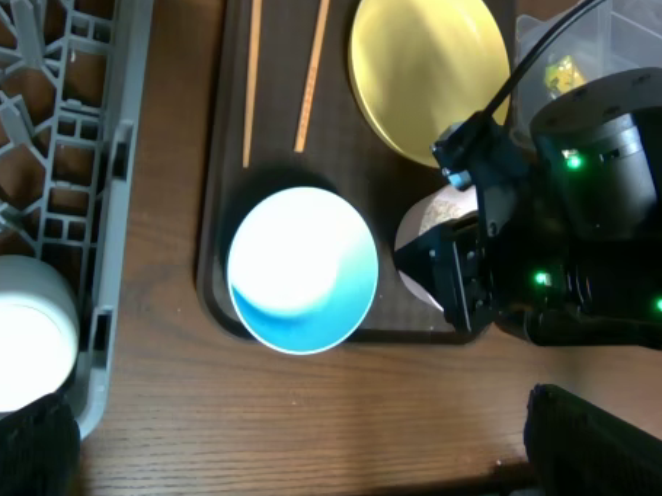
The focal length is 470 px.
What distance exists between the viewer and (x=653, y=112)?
0.186 meters

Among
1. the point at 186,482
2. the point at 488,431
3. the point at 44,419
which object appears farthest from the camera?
the point at 488,431

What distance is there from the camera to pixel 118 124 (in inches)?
9.31

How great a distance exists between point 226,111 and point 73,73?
0.355 ft

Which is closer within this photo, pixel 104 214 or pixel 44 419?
pixel 44 419

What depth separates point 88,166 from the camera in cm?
30.7

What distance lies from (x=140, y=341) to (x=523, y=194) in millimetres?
272

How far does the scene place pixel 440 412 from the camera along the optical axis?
1.521 feet

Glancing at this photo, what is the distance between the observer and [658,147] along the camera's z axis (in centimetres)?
19.2

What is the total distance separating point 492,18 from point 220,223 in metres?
0.335

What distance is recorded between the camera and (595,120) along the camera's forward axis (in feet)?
0.659

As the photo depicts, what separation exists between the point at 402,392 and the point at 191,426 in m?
0.195

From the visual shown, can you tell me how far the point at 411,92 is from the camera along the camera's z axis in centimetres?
44.3

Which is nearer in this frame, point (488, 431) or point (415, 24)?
point (415, 24)

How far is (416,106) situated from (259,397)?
29.4 centimetres

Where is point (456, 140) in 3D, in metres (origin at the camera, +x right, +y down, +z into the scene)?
(0.078, -0.068, 0.305)

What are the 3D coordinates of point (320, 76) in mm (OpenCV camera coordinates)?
(-9, -145, 399)

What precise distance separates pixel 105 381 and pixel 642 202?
25.6 centimetres

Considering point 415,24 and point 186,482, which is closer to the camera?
point 186,482

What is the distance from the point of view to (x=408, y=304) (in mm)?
444

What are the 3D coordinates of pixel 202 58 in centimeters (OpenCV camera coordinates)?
(-9.7, -14.4, 35.1)

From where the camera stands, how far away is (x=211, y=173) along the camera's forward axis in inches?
13.86

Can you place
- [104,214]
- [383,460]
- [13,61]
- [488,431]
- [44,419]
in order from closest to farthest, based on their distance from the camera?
[44,419] → [104,214] → [13,61] → [383,460] → [488,431]
